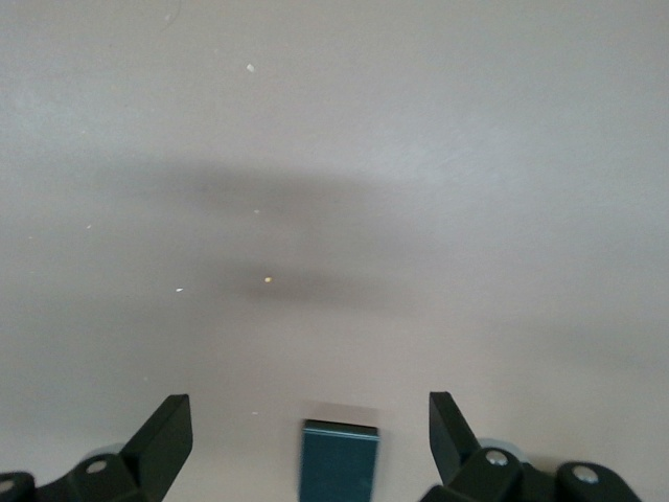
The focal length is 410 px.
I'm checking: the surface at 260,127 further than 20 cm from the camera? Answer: Yes
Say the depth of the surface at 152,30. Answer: About 32.9 cm
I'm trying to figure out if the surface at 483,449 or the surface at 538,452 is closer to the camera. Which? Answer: The surface at 483,449
